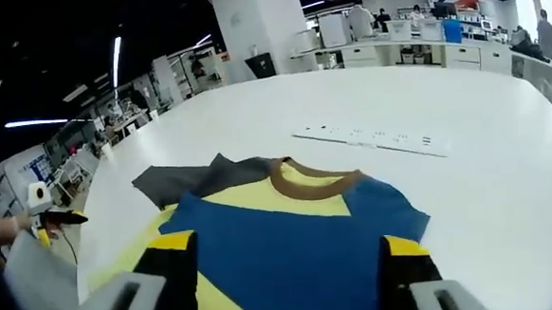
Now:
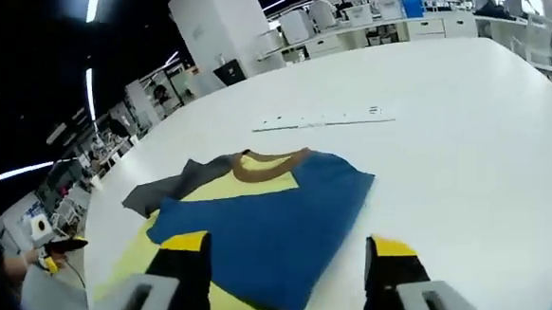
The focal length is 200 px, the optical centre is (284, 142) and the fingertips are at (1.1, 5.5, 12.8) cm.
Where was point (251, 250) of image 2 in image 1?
[293, 280]
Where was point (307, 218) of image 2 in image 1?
[361, 254]
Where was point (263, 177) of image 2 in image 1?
[307, 195]
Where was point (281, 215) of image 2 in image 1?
[330, 246]
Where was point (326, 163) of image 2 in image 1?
[382, 194]
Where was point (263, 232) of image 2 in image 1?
[308, 262]
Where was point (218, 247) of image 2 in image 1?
[247, 266]
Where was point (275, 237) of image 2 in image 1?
[323, 270]
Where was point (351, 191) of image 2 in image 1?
[408, 231]
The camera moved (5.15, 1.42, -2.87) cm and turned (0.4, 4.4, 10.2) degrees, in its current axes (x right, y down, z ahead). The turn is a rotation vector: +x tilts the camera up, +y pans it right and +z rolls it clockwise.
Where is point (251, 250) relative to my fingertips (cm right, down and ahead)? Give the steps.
Match in image 1: (293, 280)
Lens distortion: too large to triangulate
Depth by eye ~ 17.4 cm
Right of the camera ~ -3.3 cm
Down from the camera ~ 10.6 cm
Offset = (right, down, depth) - fingertips = (-3.3, 10.6, 17.4) - (1.1, 5.5, 12.8) = (-4.4, 5.1, 4.6) cm
Between the fingers? no
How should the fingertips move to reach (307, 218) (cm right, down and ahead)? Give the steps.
Match in image 1: (361, 254)
Lens distortion: too large to triangulate
Depth by eye ~ 18.4 cm
Right of the camera ~ 2.2 cm
Down from the camera ~ 7.4 cm
Offset = (right, down, depth) - fingertips = (2.2, 7.4, 18.4) - (1.1, 5.5, 12.8) = (1.1, 1.9, 5.6) cm
Between the fingers? no
